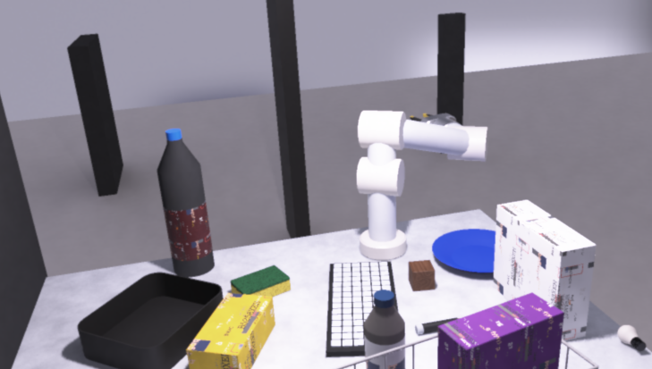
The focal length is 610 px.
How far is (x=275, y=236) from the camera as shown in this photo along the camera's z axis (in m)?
2.827

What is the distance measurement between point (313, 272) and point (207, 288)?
23.4 cm

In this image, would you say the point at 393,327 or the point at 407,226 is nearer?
the point at 393,327

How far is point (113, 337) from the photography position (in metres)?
1.108

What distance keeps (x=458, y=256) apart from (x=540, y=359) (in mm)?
531

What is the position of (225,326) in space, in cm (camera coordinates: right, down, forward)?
(-16.7, 23.6, 101.8)

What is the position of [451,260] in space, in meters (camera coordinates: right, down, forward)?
(0.264, 0.161, 1.291)

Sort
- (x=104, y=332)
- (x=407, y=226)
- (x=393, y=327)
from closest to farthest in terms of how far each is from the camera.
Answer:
(x=393, y=327) < (x=104, y=332) < (x=407, y=226)

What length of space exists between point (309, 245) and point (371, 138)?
0.308 m

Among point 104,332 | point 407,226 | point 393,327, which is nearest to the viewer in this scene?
point 393,327

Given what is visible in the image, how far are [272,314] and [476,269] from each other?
17.24 inches

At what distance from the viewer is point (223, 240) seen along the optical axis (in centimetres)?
281.6

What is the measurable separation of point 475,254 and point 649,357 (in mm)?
414

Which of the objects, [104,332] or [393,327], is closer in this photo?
[393,327]

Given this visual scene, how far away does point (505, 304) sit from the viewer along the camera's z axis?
0.797 meters

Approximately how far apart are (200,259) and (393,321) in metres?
0.549

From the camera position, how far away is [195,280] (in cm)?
117.7

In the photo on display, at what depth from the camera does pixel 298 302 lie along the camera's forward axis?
1.185 meters

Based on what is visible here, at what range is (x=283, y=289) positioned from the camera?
3.990ft

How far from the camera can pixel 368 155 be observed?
1285mm

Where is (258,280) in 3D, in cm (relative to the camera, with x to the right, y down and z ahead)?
(-13.3, 19.0, 121.3)

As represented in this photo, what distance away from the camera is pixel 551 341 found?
2.560 ft
